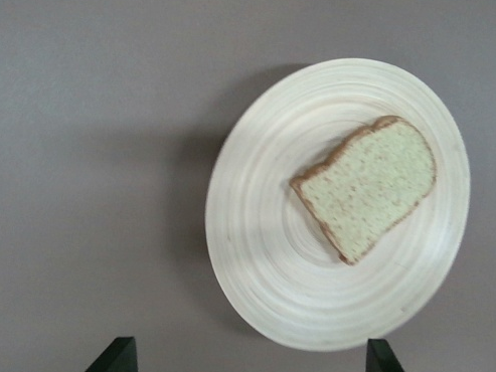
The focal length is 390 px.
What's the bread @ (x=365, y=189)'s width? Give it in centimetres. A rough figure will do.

15 cm.

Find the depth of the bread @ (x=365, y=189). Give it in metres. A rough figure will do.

0.41 m.

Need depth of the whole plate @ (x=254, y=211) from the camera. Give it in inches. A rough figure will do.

15 in.

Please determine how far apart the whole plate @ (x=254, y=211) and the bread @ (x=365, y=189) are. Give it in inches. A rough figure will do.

5 in.

